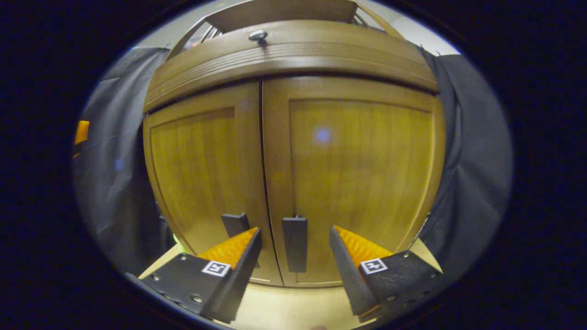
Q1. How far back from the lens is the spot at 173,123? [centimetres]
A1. Depth: 16.1 cm.

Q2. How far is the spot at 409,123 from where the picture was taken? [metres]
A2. 0.134 m or so.

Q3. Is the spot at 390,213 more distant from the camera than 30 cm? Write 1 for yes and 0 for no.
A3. 0

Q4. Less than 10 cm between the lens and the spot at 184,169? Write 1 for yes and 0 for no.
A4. 0

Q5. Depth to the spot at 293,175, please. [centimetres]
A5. It's roughly 16.6 cm from the lens.

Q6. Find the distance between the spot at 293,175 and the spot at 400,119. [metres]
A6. Close to 0.152 m.

